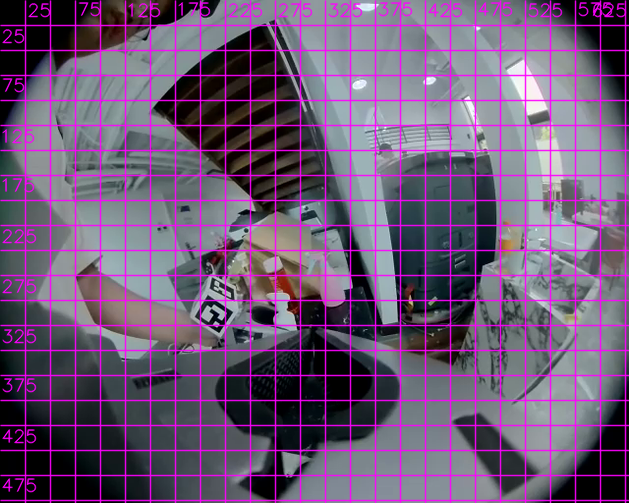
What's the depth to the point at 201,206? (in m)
2.51 m
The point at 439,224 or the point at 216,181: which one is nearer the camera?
the point at 439,224
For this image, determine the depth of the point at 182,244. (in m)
2.05 m
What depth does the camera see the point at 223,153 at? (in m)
1.44 m
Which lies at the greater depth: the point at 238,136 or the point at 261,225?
the point at 238,136
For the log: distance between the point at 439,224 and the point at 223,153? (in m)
2.23 m
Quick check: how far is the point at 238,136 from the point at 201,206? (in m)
1.88 m
